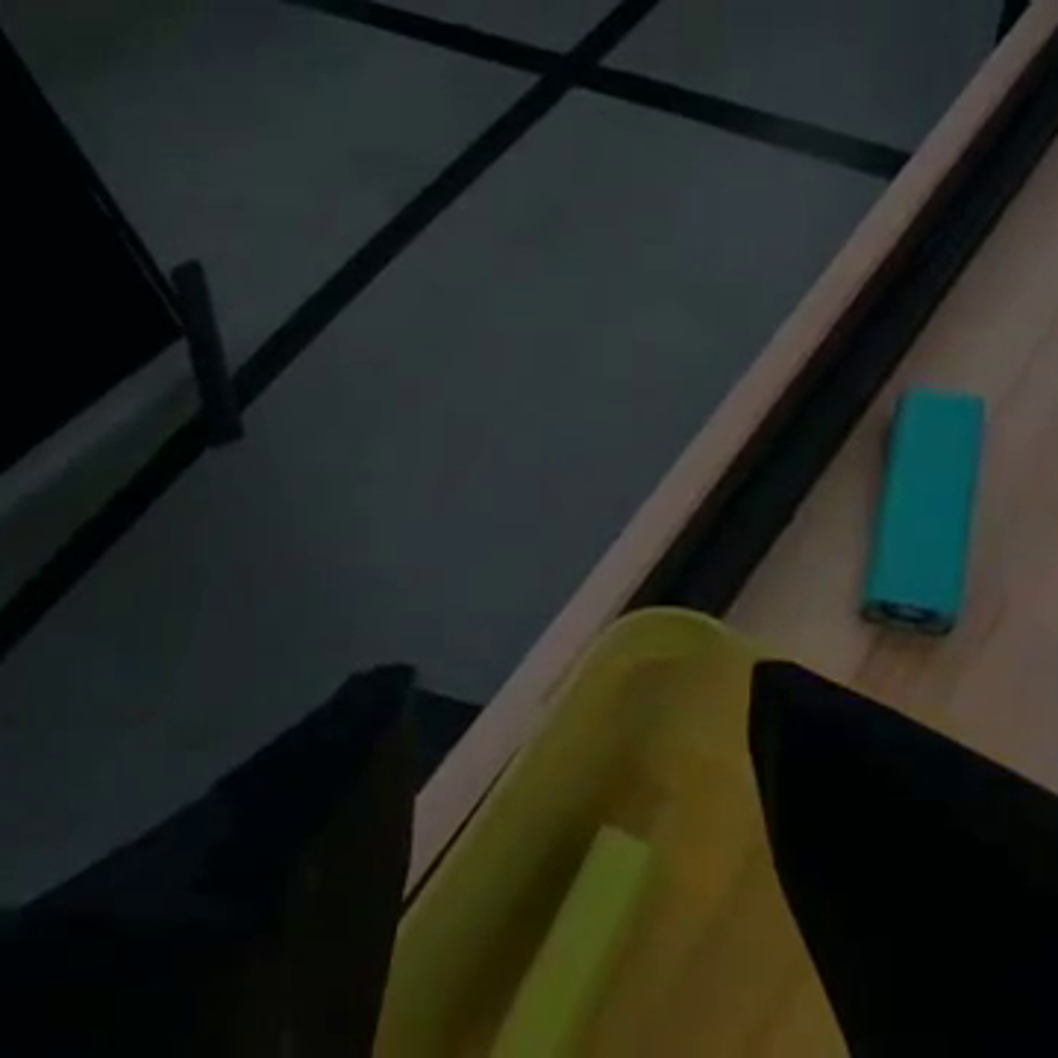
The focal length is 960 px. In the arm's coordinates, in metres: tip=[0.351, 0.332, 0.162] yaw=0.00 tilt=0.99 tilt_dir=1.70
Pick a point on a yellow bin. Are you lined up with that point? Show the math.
Yellow bin: at (627, 880)
Going straight down, the gripper lands at: (659, 969)
Gap right in the picture ≈ -0.005 m
Gap up in the picture ≈ 0.016 m
Picture right, in the arm's axes = (cos(yaw), sin(yaw)) = (cos(0.00), sin(0.00)) = (1.000, 0.000)
Picture up, in the arm's axes = (-sin(yaw), cos(yaw)) = (0.000, 1.000)
Move = gap right * picture right + gap up * picture up = -0.005 * (1.000, 0.000) + 0.016 * (0.000, 1.000) = (-0.005, 0.016) m
Goal = tip + move = (0.351, 0.332) + (-0.005, 0.016) = (0.346, 0.348) m
Length of the move = sqrt((-0.005)^2 + 0.016^2) = 0.017 m
Lined up (within 0.02 m)? 0.017 < 0.02, so yes
